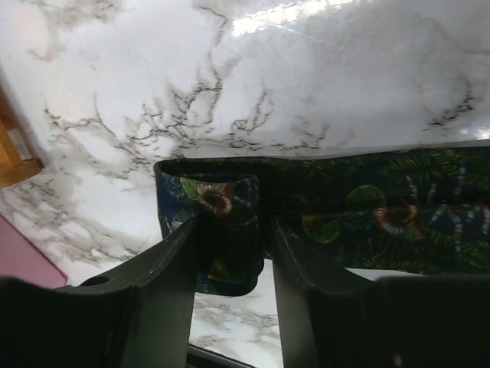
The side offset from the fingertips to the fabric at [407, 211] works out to 3.0in right.
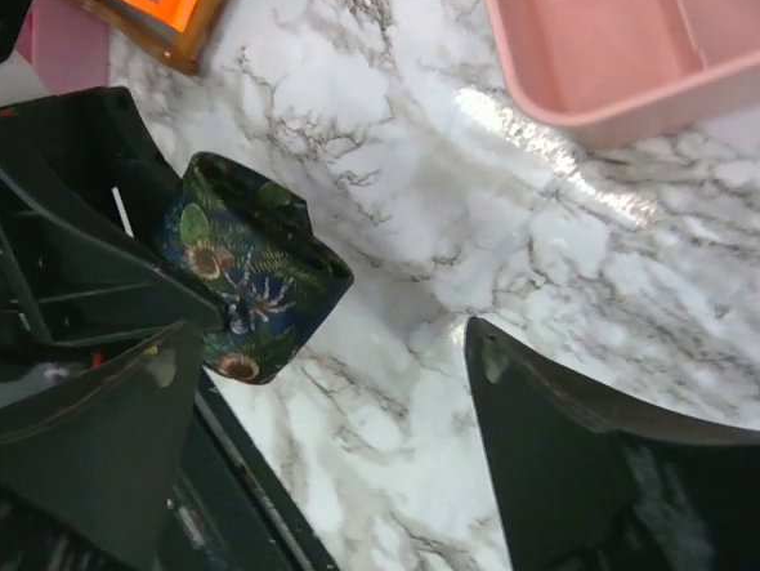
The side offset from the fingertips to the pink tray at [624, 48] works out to 5.7in right.
